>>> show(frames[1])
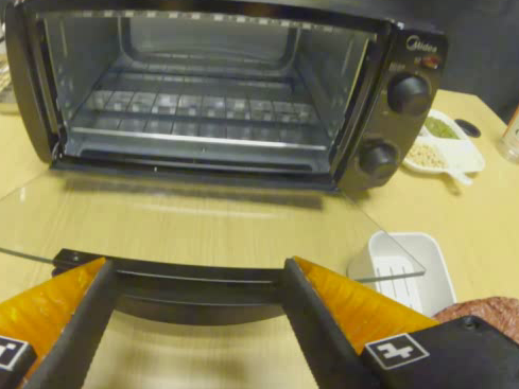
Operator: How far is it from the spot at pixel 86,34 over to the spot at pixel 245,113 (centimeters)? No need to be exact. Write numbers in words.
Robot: nineteen centimetres
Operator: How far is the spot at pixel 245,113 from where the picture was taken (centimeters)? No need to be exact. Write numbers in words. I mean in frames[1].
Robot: thirty-five centimetres
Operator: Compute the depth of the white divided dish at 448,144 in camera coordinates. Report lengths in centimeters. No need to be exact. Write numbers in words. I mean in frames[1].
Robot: forty-three centimetres
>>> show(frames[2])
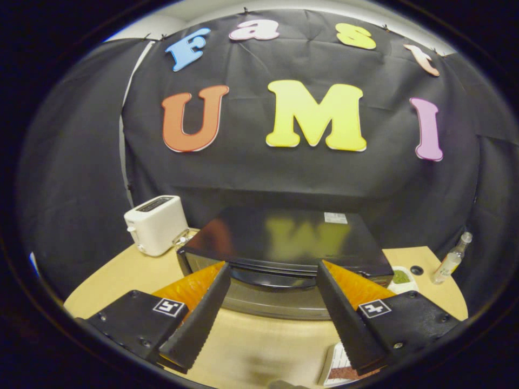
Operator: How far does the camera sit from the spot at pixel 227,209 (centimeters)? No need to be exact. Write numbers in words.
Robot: forty-one centimetres
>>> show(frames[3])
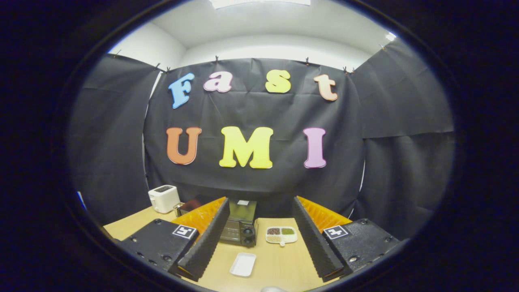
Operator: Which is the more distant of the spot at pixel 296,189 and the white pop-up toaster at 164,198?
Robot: the spot at pixel 296,189
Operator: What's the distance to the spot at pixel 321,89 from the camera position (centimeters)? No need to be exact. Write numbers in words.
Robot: eighty-five centimetres
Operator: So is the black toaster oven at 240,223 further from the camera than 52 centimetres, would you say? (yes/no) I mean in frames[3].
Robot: no
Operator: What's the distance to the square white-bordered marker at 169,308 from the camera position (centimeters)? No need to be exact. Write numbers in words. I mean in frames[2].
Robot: six centimetres
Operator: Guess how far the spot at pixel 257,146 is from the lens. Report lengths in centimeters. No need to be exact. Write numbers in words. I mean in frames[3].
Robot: eighty-four centimetres
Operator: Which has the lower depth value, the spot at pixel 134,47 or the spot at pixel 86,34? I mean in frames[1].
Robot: the spot at pixel 86,34
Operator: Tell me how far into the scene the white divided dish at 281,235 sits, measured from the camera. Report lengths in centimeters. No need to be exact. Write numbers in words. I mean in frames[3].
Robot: fifty-one centimetres
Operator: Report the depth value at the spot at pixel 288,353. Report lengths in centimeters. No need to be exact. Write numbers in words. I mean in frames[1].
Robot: twenty-two centimetres
